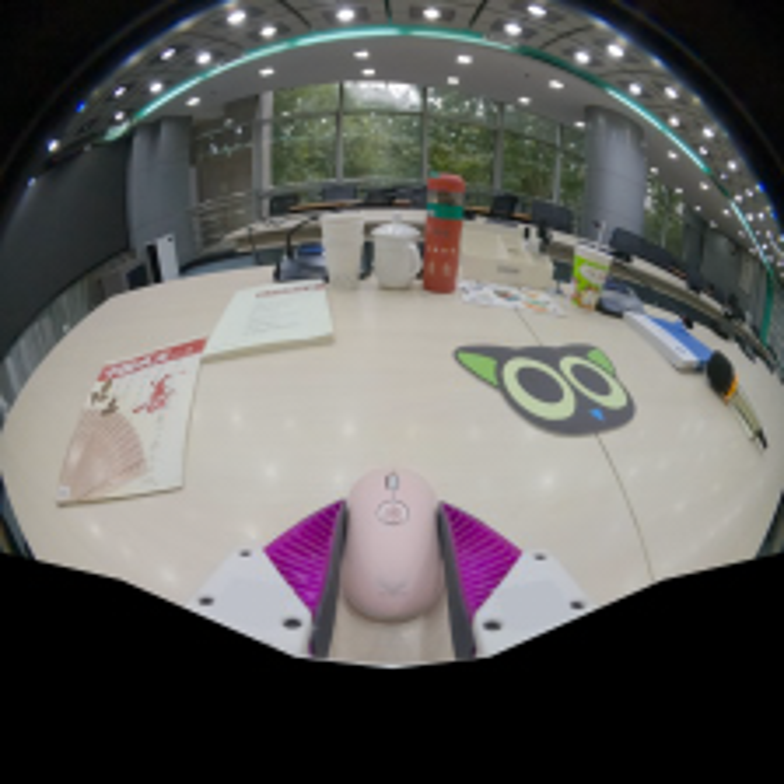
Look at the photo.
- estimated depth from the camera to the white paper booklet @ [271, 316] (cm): 42.6
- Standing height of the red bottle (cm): 20.6
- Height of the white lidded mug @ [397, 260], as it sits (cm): 11.5
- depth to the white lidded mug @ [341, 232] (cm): 46.6
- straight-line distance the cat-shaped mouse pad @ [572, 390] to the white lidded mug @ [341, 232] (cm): 42.7
